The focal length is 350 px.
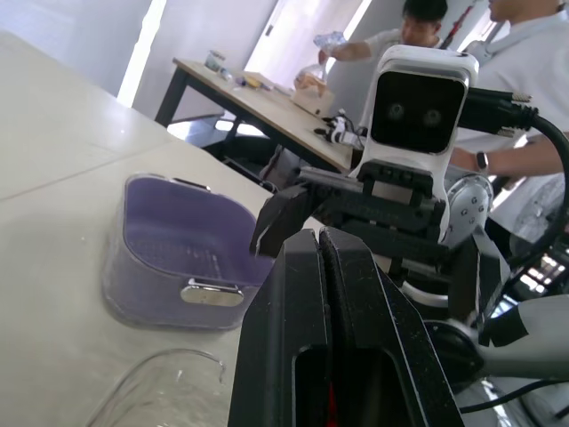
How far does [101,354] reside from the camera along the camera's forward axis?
25.8 centimetres

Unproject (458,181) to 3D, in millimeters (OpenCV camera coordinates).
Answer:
(129, -23, 261)

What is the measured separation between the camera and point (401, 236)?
0.175 metres

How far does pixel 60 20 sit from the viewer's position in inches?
34.61

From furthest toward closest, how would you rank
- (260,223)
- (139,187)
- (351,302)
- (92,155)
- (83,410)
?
(92,155) > (139,187) > (83,410) > (260,223) > (351,302)

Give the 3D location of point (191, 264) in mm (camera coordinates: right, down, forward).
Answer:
(-102, 56, 381)

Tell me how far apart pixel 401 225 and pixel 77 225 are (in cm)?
32.4

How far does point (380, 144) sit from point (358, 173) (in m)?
0.019

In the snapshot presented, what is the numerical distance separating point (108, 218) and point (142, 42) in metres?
1.064

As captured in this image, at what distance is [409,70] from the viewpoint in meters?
0.156

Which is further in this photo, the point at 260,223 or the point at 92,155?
the point at 92,155

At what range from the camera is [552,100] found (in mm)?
882

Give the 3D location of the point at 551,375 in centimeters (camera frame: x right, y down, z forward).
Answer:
(23.5, 14.4, 30.4)

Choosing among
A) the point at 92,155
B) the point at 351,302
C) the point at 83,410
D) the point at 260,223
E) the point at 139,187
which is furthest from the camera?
the point at 92,155

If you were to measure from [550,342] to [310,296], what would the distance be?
341 mm

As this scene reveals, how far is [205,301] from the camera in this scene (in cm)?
28.1

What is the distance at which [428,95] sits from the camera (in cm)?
15.8

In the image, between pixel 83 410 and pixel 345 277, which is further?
pixel 83 410

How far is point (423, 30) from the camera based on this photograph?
3.550 ft

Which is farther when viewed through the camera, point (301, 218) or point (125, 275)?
point (125, 275)

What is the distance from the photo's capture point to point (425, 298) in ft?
0.641

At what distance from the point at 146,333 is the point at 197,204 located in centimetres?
16.2

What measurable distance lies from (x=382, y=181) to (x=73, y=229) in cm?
31.5
